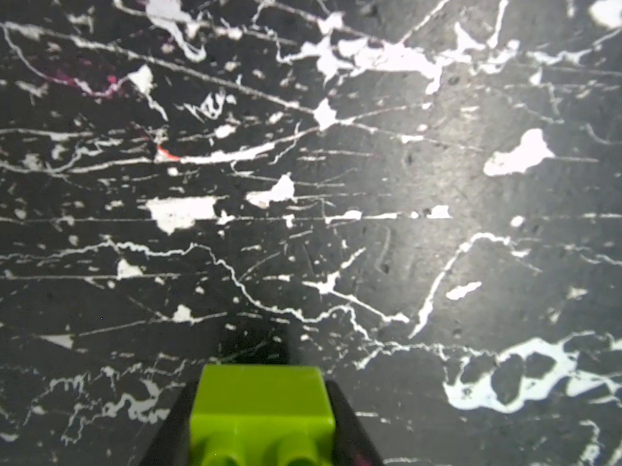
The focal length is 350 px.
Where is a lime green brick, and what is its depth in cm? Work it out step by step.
Pixel: (261, 411)
Edges: (190, 443), (332, 443)
Span in the image = 332 - 190 = 142 px
Physical span ≈ 3.1 cm
Depth = focal length × physical span / span in the image = 350 × 3.1 / 142 = 7.6 cm
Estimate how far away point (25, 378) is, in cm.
11.3
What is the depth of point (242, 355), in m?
0.112
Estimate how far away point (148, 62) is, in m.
0.094
